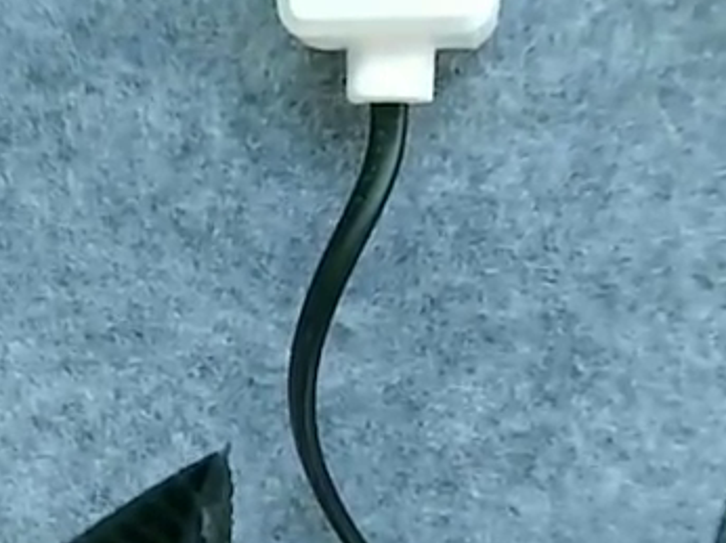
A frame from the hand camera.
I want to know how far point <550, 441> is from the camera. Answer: 15 cm
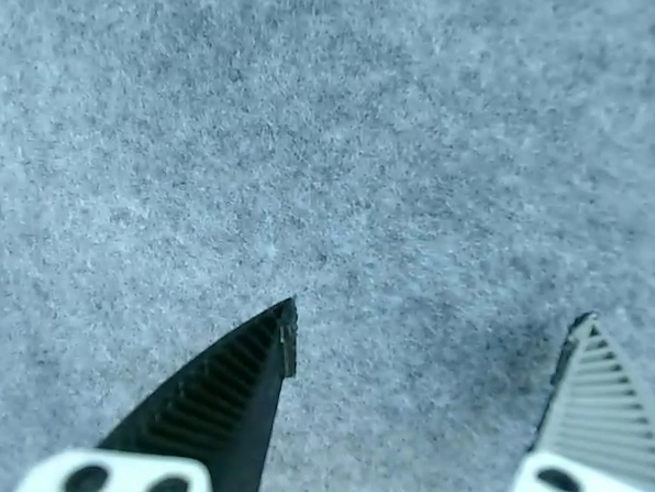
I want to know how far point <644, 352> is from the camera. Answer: 12 cm
